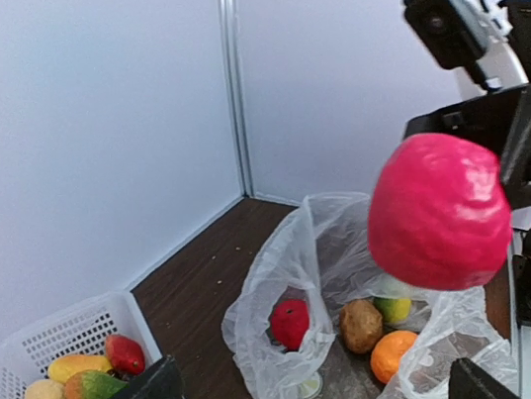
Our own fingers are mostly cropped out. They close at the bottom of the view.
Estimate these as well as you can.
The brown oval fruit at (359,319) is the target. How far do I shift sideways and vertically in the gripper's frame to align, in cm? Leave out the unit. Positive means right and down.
(6.5, 25.1)
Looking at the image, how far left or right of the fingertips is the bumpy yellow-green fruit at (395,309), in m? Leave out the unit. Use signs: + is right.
0.122
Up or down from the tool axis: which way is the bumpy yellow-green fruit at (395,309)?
down
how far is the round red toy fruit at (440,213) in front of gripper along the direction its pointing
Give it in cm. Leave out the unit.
4.6
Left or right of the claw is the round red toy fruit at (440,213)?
right
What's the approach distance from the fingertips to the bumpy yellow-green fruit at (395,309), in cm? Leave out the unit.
31.4
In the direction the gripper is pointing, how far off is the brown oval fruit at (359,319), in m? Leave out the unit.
0.295
